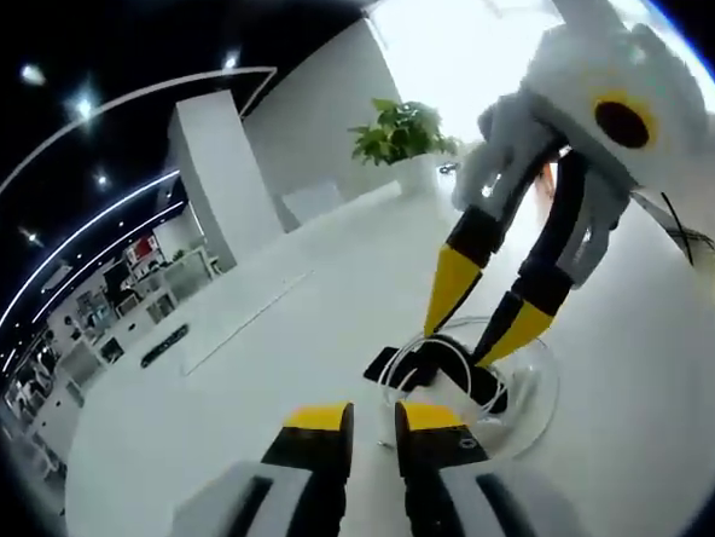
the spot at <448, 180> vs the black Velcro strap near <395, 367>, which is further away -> the spot at <448, 180>
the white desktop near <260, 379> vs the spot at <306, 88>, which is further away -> the spot at <306, 88>
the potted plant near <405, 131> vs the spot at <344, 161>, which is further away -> the spot at <344, 161>
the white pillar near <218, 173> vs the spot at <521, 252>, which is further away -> the white pillar near <218, 173>
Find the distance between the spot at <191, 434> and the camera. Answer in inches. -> 6.5 in
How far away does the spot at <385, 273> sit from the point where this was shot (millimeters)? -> 329 mm
